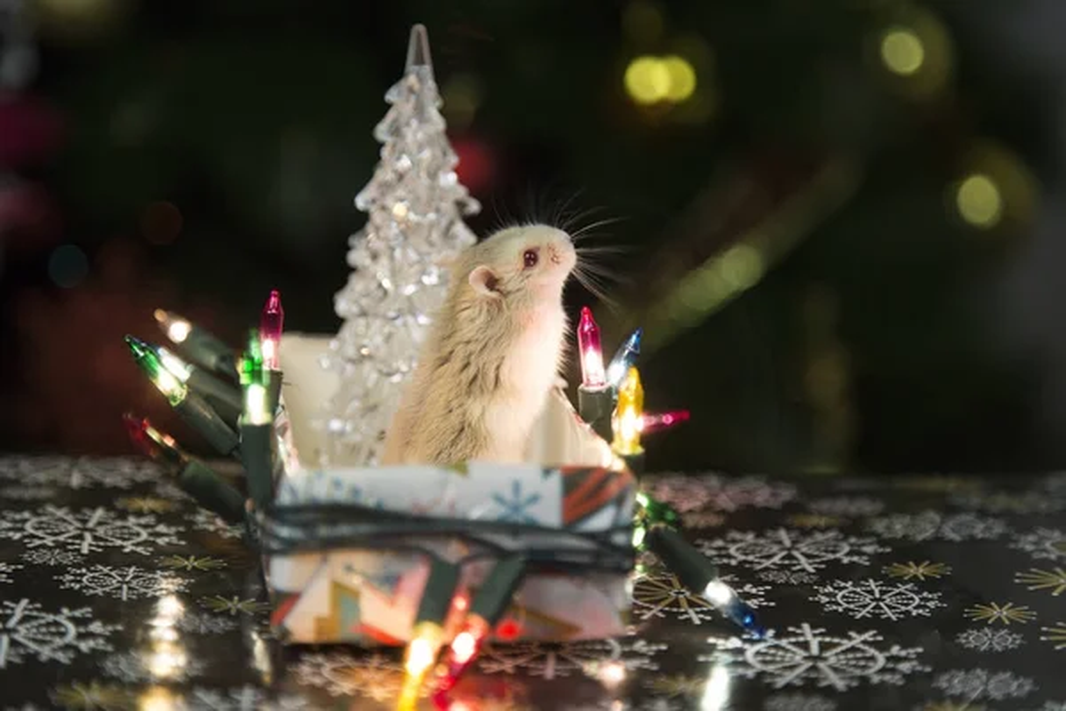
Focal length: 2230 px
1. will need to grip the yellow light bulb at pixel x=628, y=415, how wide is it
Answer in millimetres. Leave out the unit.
6
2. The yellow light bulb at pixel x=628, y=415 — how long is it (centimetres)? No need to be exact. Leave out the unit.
2
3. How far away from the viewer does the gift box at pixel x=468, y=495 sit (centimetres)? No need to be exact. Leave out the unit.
44
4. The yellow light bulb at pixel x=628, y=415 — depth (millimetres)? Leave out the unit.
463
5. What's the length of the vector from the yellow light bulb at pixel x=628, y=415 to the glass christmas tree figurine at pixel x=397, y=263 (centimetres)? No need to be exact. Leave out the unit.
10
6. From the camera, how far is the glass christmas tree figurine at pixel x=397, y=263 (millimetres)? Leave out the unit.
540
